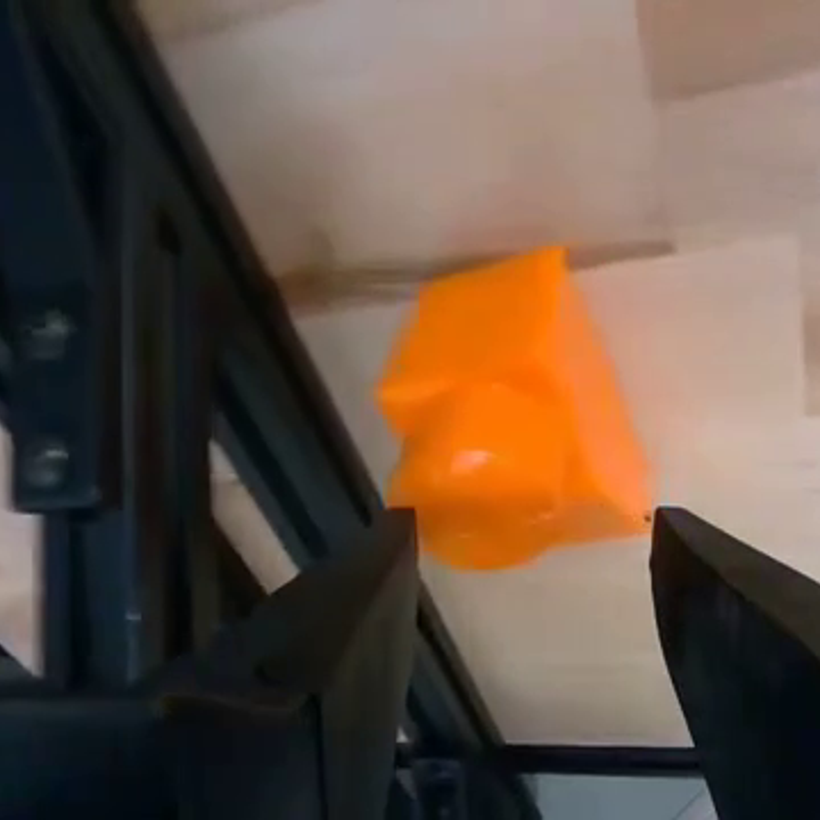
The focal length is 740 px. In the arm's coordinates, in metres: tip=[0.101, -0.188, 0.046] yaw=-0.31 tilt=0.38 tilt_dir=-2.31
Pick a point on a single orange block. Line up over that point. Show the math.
Single orange block: pixel (504, 440)
Going straight down, the gripper lands at: (546, 513)
Offset right in the picture: about -0.007 m
Offset up in the picture: about 0.010 m
Picture right, in the arm's axes = (cos(yaw), sin(yaw)) = (cos(-0.31), sin(-0.31)) = (0.952, -0.305)
Picture up, in the arm's axes = (-sin(yaw), cos(yaw)) = (0.305, 0.952)
Move = offset right * picture right + offset up * picture up = -0.007 * (0.952, -0.305) + 0.010 * (0.305, 0.952) = (-0.004, 0.012) m
Target = tip + move = (0.101, -0.188) + (-0.004, 0.012) = (0.097, -0.176) m
Distance to move = sqrt((-0.004)^2 + 0.012^2) = 0.013 m
Lined up to begin with (within 0.02 m)? 0.013 < 0.02, so yes
